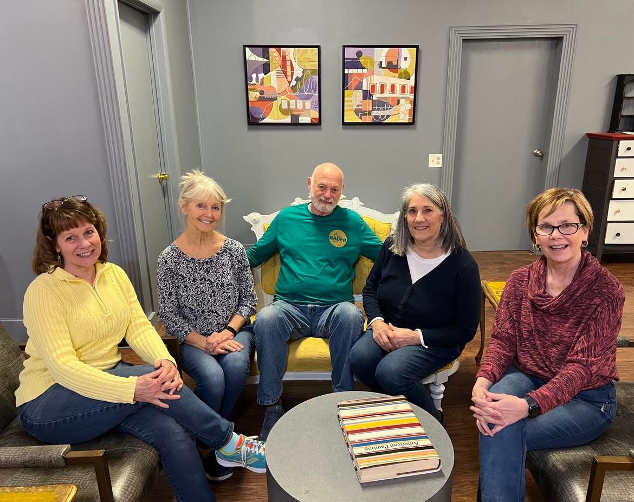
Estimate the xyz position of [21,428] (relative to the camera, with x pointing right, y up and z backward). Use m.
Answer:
(-0.96, -0.58, -1.52)

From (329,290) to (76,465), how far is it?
1.23 meters

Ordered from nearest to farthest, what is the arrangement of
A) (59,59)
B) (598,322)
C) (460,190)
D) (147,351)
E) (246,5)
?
(598,322) → (147,351) → (59,59) → (246,5) → (460,190)

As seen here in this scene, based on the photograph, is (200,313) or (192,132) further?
(192,132)

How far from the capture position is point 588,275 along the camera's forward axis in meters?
1.44

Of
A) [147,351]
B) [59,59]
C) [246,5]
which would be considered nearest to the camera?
[147,351]

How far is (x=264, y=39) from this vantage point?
3.81m

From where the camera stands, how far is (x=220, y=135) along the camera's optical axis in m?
4.03

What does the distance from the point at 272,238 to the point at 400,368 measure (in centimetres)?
92

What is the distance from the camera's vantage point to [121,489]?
1.28 meters

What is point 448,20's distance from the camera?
150 inches

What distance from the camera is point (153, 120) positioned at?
3.20 metres

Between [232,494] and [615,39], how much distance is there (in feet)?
14.5

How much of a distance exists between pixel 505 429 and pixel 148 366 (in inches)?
46.8

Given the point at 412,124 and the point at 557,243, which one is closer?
the point at 557,243

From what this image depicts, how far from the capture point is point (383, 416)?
1.43 m

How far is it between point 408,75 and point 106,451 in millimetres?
3533

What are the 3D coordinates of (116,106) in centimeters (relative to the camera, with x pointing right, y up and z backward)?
(-108, 78, -252)

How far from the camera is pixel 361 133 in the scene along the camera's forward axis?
4.04 meters

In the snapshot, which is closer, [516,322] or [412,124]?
[516,322]

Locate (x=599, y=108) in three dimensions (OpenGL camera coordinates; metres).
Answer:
(2.45, 1.23, -4.05)

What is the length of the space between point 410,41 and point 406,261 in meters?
2.61

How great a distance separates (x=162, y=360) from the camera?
1.65 metres
